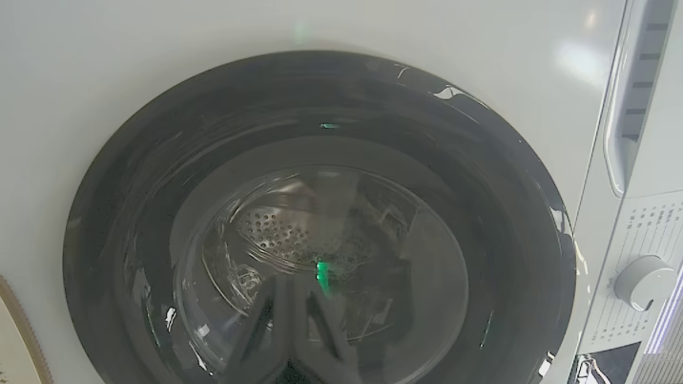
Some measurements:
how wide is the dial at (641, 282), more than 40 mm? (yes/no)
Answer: Yes.
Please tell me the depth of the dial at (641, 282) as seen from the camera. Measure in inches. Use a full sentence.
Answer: Measured from the camera, the dial at (641, 282) is 17.8 in away.
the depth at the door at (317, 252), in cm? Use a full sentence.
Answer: Seen from the camera, the door at (317, 252) lies at a depth of 50.1 cm.
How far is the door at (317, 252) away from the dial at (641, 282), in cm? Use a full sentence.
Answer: The door at (317, 252) and the dial at (641, 282) sit about 32.1 cm from each other.
